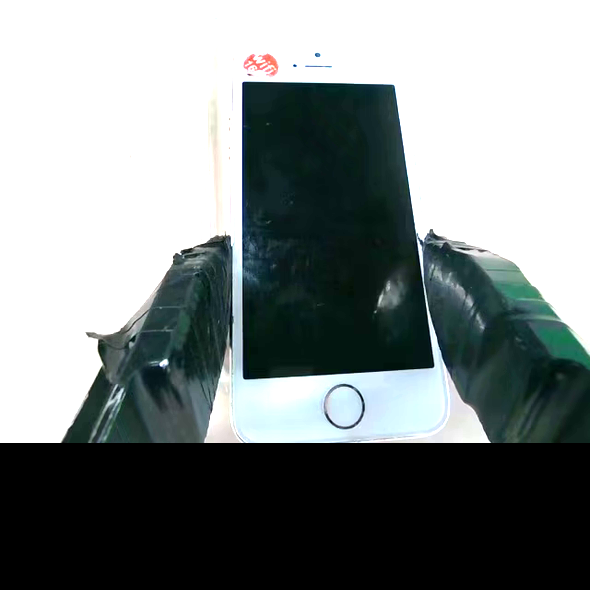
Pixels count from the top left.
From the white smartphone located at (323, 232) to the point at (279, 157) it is 26 mm.
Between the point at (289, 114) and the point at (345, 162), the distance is 23 mm.
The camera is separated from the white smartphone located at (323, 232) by 102 mm.
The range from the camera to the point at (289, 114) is 112 mm.
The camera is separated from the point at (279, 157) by 108 mm.
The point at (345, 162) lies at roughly 110 mm from the camera.
